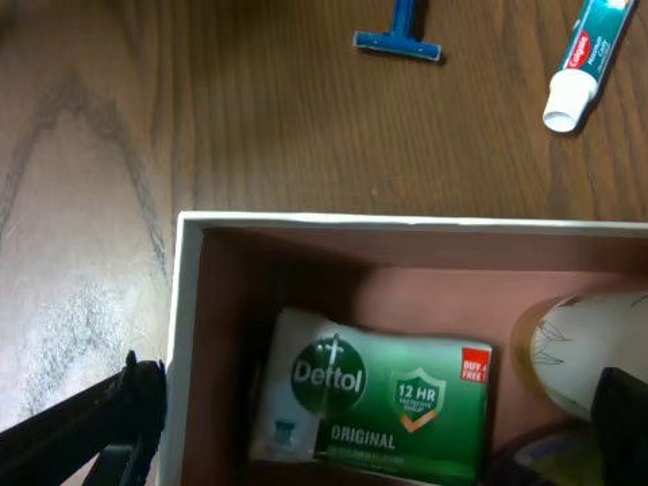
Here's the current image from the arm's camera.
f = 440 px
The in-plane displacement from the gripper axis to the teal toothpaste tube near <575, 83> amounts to 0.09 m right and 0.05 m up.
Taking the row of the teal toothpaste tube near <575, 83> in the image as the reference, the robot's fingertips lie below it.
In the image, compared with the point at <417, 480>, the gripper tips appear higher.
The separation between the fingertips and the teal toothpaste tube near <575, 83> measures 0.18 m.
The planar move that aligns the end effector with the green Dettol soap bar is 0.00 m left and 0.05 m down.
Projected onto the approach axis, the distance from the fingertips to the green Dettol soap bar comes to 0.05 m.
